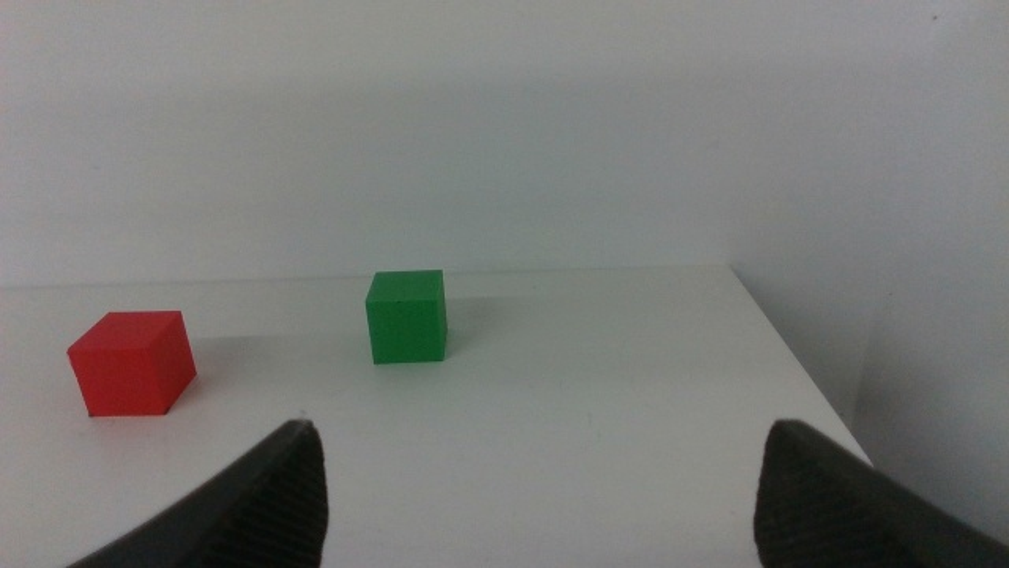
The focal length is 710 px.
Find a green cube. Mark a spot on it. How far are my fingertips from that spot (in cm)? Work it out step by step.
Where the fingertips would meet: at (544, 472), depth ≈ 11.9 cm
Green cube: at (407, 317), depth ≈ 49.7 cm
Ahead = object depth − fingertip depth = 49.7 − 11.9 = 37.8 cm
Right of the fingertips ≈ -7.5 cm
Down from the fingertips ≈ -0.7 cm
Straight-line distance = √(ahead² + right² + down²) = √(37.8² + (-7.5)² + (-0.7)²) = 38.5 cm
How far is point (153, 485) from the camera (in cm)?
39.8
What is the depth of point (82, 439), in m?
0.44
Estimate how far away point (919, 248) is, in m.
0.61
